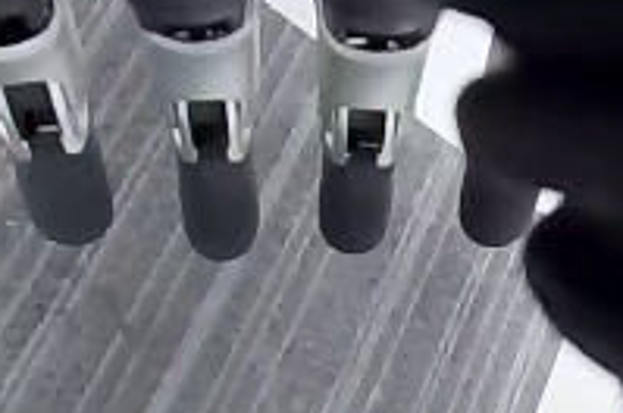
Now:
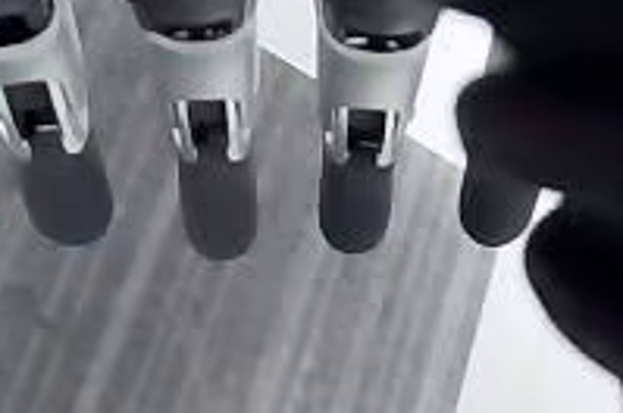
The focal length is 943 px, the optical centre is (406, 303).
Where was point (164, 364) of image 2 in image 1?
[236, 380]
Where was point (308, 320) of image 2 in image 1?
[381, 352]
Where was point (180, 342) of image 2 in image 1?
[253, 360]
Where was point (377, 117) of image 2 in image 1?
on the gripper
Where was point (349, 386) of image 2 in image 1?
out of view
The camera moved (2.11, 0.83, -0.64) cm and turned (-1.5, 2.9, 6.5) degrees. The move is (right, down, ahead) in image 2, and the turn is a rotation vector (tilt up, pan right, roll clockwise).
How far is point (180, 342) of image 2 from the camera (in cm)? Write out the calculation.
Match in image 1: (253, 360)
Lens distortion: small
Without the rotation = (253, 360) rotated by (1.5, -2.9, -6.5) degrees = (210, 356)
Shift in x = 210 - 180 = 30 px
Pixels from centre = 210 - 406 = -196 px
Depth = (focal length * move right - pixels from centre * move ahead) / shift = (943 * 2.11 - (-196) * (-0.64)) / 30 = (1989.73 - 125.44) / 30 = 1864.29 / 30 = 62.1 cm
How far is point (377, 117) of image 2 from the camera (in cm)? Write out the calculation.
Match in image 1: it moves with the camera, so can't triangulate
Depth by eye ~ 17.6 cm
